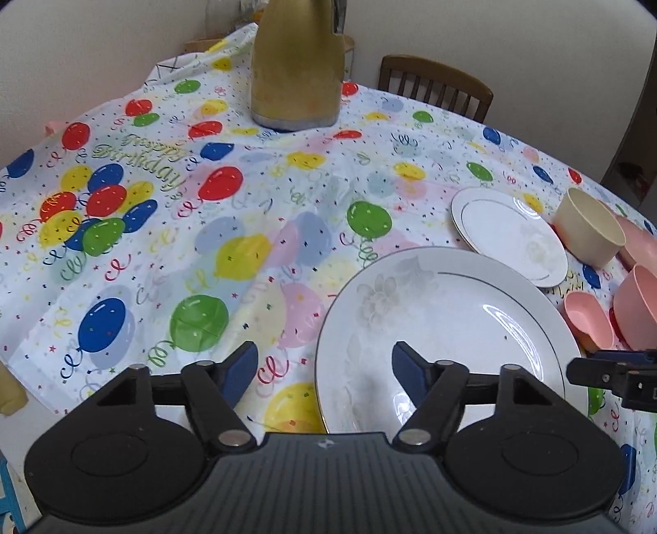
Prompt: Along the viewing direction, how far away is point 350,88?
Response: 51.9 cm.

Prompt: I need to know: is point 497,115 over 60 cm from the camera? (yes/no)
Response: Yes.

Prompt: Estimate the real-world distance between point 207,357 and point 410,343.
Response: 13.7 cm.

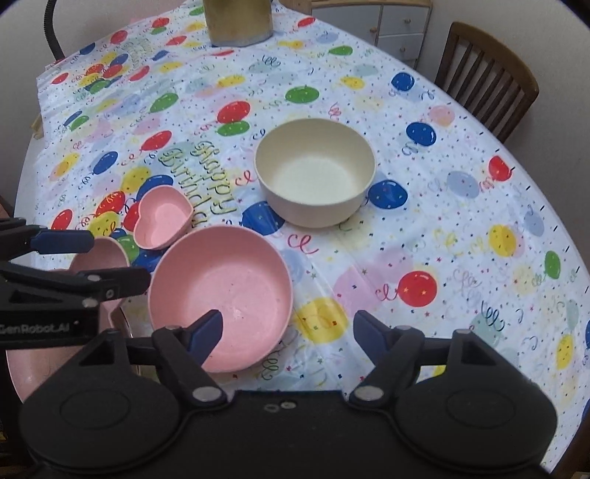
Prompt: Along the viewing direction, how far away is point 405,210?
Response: 27.5 cm.

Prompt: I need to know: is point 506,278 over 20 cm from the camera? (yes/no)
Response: Yes.

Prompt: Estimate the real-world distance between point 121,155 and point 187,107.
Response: 12.4 cm.

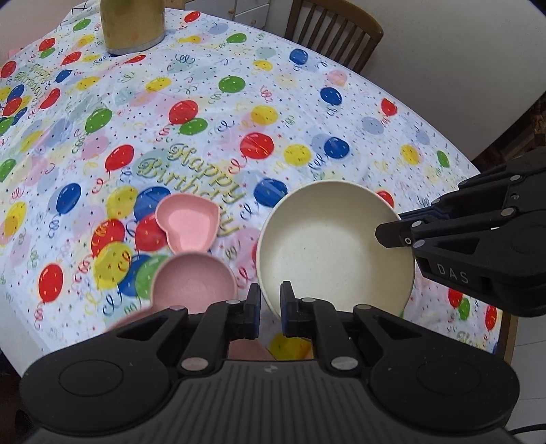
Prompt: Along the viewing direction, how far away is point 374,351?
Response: 6.8 cm.

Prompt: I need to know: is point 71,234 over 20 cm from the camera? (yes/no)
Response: Yes.

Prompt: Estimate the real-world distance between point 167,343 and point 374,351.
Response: 6.5 cm.

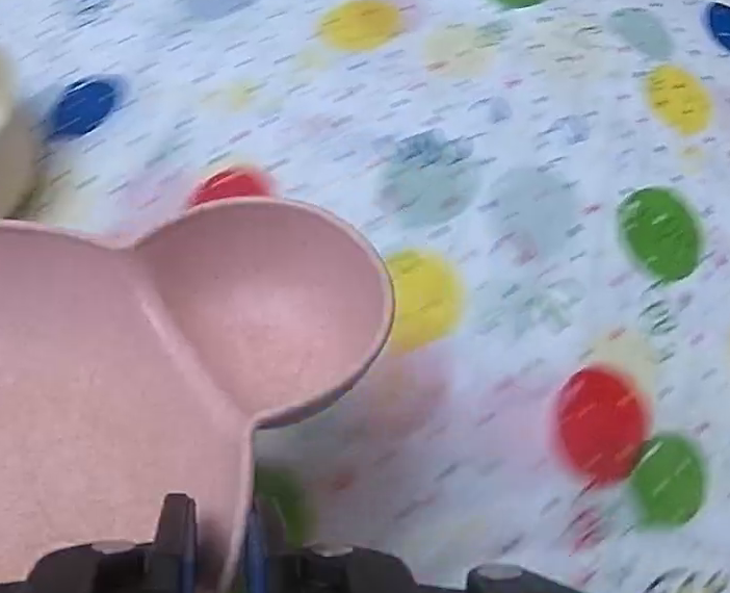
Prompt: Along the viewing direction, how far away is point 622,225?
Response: 34.8 cm.

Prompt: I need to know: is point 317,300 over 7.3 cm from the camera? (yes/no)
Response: Yes.

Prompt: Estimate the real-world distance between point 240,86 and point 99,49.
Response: 9.4 cm.

